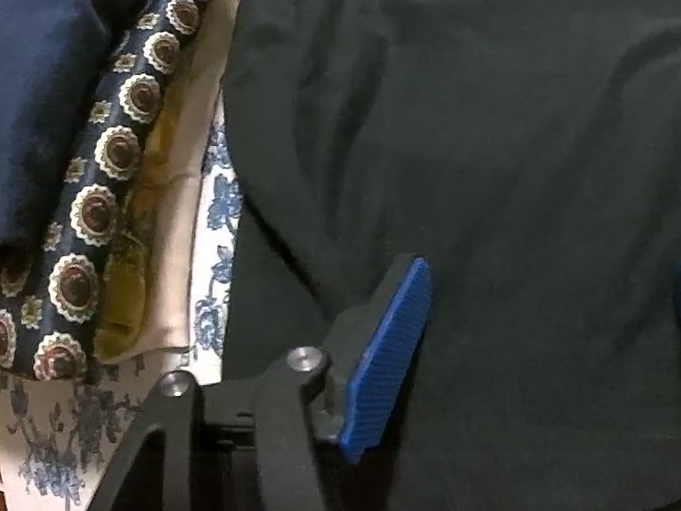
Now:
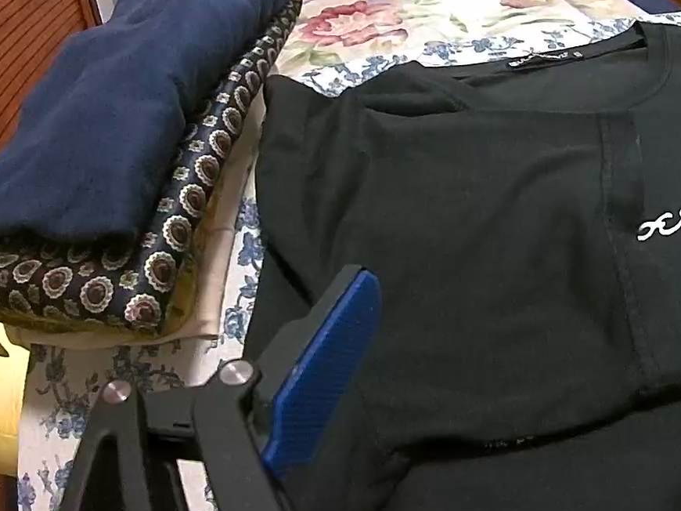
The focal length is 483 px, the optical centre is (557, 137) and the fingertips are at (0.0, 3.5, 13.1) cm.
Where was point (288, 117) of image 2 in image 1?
out of view
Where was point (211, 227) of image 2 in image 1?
[165, 178]
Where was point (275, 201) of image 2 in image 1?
[253, 124]
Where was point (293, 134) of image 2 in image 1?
[278, 21]
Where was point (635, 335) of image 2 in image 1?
out of view
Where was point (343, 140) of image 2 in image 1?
[351, 21]
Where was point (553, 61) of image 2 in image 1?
out of view
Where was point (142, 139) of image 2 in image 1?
[33, 70]
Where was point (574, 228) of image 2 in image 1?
out of view
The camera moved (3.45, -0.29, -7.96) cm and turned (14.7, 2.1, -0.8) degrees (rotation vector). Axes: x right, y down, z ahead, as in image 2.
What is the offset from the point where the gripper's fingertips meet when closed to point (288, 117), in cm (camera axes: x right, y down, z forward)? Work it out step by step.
In image 1: out of view, so can't triangulate
Depth ~ 24.3 cm
Right of the camera ~ -15.2 cm
Down from the camera ~ -1.1 cm
Offset = (right, down, depth) - fingertips = (-15.2, -1.1, 24.3) - (0.0, 3.5, 13.1) = (-15.2, -4.6, 11.2) cm
Is that point where the fingertips would close? no
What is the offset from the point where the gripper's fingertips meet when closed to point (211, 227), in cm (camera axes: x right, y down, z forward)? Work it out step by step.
In image 1: (165, 178)
Lens distortion: significant, but it mostly cancels in the depth
Without the rotation = (165, 178) rotated by (-14.7, -2.1, 0.8) degrees = (109, 306)
Parallax in x = 109 - 211 = -102 px
Pixels from centre = 109 - 557 = -448 px
Depth = (focal length * move right - pixels from centre * move ahead) / parallax = (483 * 3.45 - (-448) * (-7.96)) / (-102) = (1666.35 - 3566.08) / (-102) = -1899.73 / (-102) = 18.6 cm
Right of the camera ~ -16.7 cm
Down from the camera ~ 4.4 cm
Offset = (right, down, depth) - fingertips = (-16.7, 4.4, 18.6) - (0.0, 3.5, 13.1) = (-16.7, 0.9, 5.5) cm
Is that point where the fingertips would close? no
